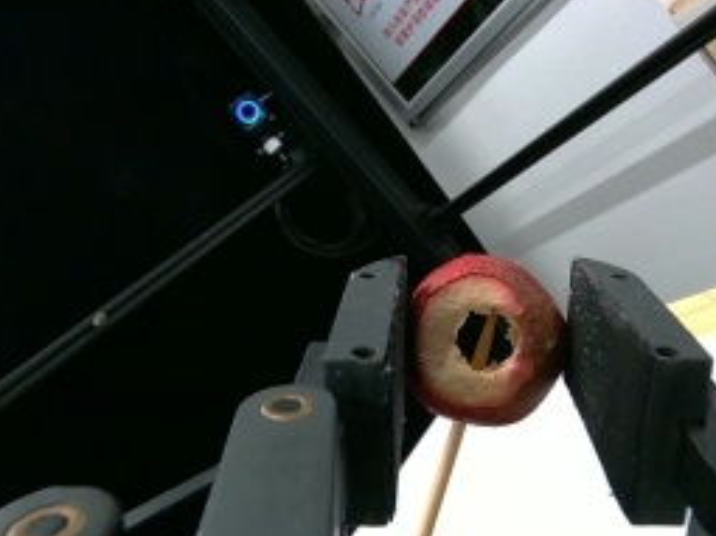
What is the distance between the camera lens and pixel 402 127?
6.148 ft

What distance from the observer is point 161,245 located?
1454 mm

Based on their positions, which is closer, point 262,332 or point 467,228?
point 262,332

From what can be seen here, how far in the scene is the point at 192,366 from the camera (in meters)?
1.415

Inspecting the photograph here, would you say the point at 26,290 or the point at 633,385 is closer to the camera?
the point at 633,385

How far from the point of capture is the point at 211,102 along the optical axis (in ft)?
5.298

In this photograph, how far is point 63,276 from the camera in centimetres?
134.2

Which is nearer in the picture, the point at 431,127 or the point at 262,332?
the point at 262,332

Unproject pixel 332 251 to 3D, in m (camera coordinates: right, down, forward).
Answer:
(-0.061, -0.044, 1.642)

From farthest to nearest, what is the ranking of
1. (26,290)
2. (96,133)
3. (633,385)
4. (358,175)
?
(358,175)
(96,133)
(26,290)
(633,385)

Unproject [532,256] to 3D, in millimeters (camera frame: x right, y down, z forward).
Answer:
(546, -35, 1854)

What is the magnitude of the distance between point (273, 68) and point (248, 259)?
1.572 feet

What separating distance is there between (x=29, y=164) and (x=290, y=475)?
58.70 inches

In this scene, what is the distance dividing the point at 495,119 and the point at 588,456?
1.397 metres

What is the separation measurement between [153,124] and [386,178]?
1.882 ft

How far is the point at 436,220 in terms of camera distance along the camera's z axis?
63.52 inches

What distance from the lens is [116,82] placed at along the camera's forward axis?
150.4cm

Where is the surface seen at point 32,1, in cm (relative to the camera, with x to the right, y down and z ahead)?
(-71.2, -59.0, 145.9)

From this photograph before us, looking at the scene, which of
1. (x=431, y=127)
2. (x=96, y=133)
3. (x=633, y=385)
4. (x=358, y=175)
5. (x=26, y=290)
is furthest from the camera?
(x=431, y=127)

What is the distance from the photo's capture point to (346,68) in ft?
5.580

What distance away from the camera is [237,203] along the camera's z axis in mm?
1575

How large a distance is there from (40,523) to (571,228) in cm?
177.6

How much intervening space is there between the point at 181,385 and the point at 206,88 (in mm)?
749
